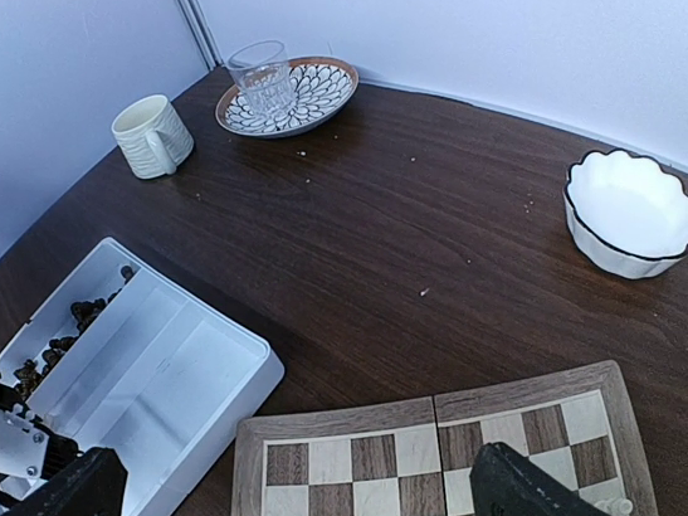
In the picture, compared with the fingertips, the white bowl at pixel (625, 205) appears higher.
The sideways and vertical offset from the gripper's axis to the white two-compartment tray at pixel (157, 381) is 12.4 cm to the left and 16.9 cm down.
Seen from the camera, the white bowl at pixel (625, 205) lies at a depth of 32.9 cm.
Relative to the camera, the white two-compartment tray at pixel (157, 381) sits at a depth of 36.4 cm.
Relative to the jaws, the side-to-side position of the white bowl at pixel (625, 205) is 32.5 cm to the right.
